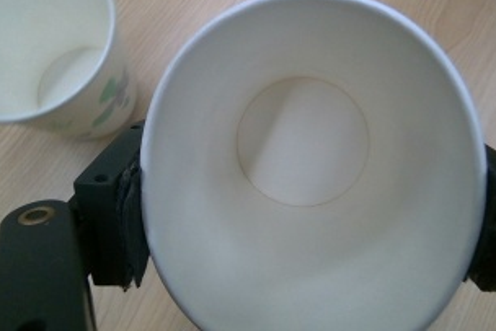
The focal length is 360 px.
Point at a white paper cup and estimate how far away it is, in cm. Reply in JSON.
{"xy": [310, 155], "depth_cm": 12.5}
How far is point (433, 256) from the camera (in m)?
0.08
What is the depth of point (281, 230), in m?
0.11
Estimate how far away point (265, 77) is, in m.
0.11
